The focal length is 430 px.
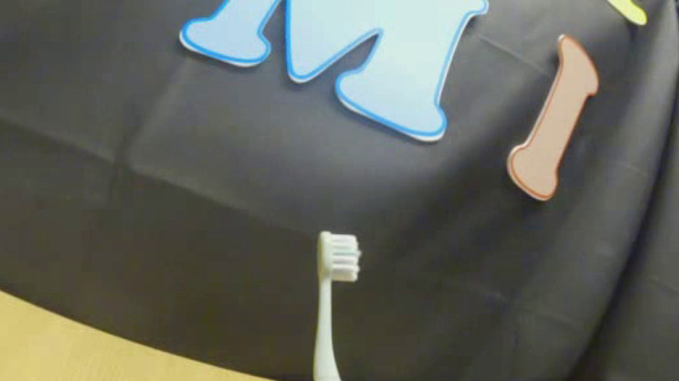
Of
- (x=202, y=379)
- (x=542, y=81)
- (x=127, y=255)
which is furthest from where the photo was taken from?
(x=542, y=81)

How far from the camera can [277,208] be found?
57.0 centimetres

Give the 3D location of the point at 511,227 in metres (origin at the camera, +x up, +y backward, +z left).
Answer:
(-0.068, -0.691, -0.303)

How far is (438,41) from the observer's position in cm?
63.6

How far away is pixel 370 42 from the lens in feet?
1.987

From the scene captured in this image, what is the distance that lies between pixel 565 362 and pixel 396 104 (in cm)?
74.0

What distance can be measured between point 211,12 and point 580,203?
0.762 meters

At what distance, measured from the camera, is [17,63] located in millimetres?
441

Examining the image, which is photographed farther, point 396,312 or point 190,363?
point 396,312

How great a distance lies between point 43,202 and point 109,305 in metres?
0.189

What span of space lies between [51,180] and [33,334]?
240mm

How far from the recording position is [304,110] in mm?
576

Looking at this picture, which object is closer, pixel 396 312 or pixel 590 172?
pixel 396 312

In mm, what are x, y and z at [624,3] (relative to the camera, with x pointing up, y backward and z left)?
(572, -795, -731)

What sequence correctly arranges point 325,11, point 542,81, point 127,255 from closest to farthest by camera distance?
point 127,255 → point 325,11 → point 542,81

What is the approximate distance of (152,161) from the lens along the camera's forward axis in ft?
1.695

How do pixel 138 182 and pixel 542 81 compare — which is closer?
pixel 138 182

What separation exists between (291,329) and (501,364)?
1.448ft

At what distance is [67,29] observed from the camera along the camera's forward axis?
0.466m

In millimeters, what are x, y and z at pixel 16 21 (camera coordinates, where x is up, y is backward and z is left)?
(301, -433, 469)

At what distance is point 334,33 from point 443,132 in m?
0.242

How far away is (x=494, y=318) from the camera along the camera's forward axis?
69.8 centimetres

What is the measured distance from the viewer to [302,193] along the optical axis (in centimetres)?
58.0
